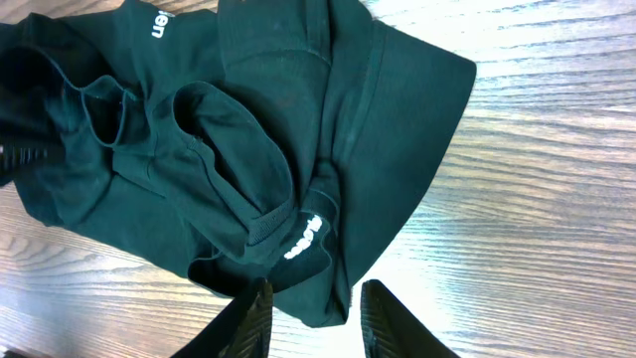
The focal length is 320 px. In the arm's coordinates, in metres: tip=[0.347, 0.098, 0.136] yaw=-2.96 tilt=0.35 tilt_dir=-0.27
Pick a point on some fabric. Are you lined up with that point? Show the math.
Fabric: pixel (250, 122)
Where the gripper would land: (377, 178)
Offset right in the image ≈ -0.082 m
Offset up in the image ≈ 0.035 m
Image right, in the arm's axes = (cos(yaw), sin(yaw)) = (cos(-2.96), sin(-2.96)) = (-0.984, -0.181)
Image up, in the arm's axes = (-sin(yaw), cos(yaw)) = (0.181, -0.984)
Move = offset right × image right + offset up × image up = -0.082 × (-0.984, -0.181) + 0.035 × (0.181, -0.984) = (0.087, -0.020) m
Target = tip + move = (0.347, 0.098) + (0.087, -0.020) = (0.434, 0.078) m
Distance to move = √(0.087² + (-0.020)²) = 0.089 m
Lined up (within 0.02 m)? 0.089 ≥ 0.02, so no
